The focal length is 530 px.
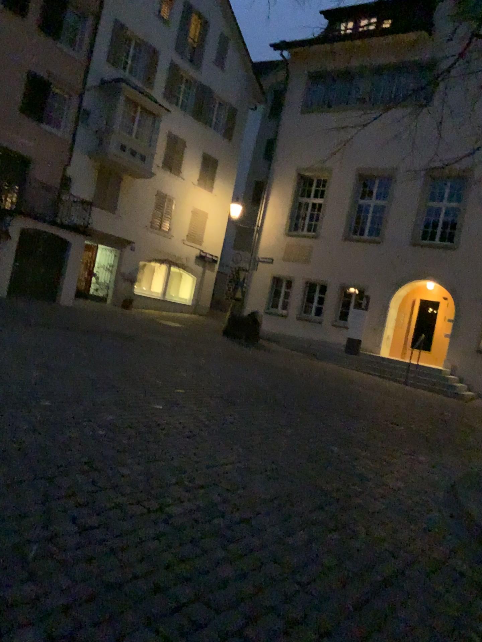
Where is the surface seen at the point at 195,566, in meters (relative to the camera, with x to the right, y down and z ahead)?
(-0.21, 1.19, 2.50)

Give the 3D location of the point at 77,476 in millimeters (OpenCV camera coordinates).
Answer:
(-1013, 1015, 3326)

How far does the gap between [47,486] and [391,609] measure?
1.96 metres

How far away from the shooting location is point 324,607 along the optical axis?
2.39 m

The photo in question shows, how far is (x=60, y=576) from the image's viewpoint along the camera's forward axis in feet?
7.23

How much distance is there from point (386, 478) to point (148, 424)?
7.29 ft

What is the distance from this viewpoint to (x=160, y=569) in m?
2.42

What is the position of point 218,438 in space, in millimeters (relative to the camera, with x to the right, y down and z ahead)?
(-202, 1161, 4953)

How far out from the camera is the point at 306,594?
2.47 meters

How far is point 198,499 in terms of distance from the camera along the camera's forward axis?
3.38 m

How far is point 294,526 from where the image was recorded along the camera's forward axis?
3.24 metres

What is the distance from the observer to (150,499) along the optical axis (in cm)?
322

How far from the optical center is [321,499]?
387cm

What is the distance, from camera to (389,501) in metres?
4.15
